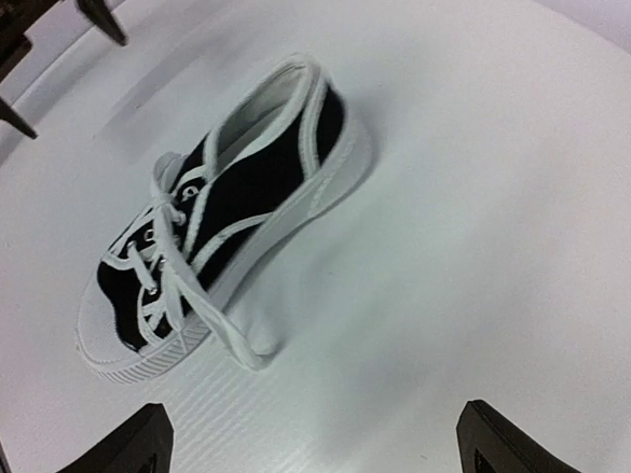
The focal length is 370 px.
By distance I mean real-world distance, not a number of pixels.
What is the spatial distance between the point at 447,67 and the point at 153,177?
0.790ft

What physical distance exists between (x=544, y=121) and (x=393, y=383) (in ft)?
0.711

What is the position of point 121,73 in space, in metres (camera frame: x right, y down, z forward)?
(-0.241, -0.203, 0.388)

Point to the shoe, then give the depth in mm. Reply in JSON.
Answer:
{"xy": [248, 184], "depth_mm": 187}

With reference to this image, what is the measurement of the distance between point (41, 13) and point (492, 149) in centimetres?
36.1

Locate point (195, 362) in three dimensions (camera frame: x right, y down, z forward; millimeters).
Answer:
(-78, 82, 224)

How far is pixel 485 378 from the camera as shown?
0.182m

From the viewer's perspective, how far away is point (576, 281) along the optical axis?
188 millimetres

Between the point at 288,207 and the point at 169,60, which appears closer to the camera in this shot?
the point at 288,207

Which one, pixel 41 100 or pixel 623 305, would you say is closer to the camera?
pixel 623 305

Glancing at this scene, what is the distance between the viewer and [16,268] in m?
0.305

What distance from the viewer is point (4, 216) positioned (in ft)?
1.143

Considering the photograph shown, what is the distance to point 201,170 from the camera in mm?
201

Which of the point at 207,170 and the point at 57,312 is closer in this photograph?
the point at 207,170

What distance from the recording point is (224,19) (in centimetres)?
37.8

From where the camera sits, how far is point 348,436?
187 mm

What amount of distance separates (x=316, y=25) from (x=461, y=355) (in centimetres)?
32.3

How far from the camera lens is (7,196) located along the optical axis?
0.363 metres
